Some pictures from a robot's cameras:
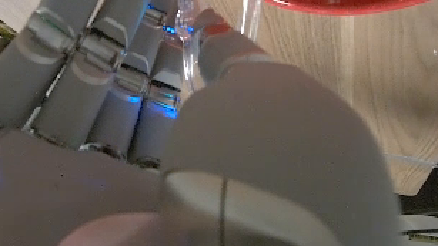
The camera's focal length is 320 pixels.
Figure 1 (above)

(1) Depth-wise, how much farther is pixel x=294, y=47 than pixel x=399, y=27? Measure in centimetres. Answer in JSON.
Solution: {"result_cm": 6.9}
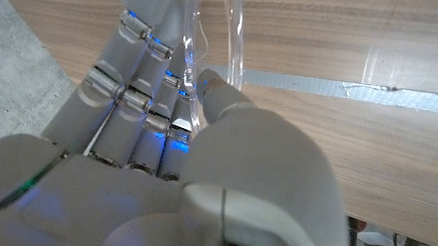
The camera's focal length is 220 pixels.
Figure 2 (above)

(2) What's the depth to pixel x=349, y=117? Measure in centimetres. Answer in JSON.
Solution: {"result_cm": 23.7}
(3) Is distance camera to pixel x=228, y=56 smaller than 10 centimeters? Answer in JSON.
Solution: {"result": false}
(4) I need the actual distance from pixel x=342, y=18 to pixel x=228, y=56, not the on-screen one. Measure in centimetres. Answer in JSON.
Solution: {"result_cm": 9.0}
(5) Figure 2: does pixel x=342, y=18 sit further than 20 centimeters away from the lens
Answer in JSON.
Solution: {"result": false}
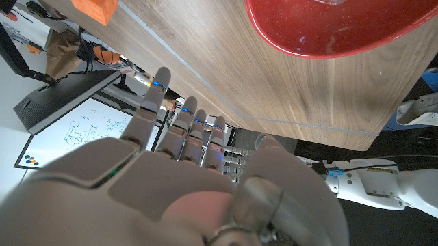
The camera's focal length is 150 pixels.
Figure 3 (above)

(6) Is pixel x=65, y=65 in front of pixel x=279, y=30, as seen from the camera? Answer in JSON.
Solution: {"result": false}
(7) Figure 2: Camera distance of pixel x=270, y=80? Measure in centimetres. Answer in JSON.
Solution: {"result_cm": 22.9}
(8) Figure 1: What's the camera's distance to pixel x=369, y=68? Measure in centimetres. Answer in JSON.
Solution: {"result_cm": 37.5}
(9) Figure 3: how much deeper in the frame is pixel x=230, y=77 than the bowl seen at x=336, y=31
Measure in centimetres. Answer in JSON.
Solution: {"result_cm": 24.8}
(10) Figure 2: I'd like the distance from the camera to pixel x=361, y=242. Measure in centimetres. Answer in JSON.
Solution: {"result_cm": 87.6}
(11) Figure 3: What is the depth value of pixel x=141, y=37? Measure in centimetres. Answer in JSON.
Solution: {"result_cm": 40.5}
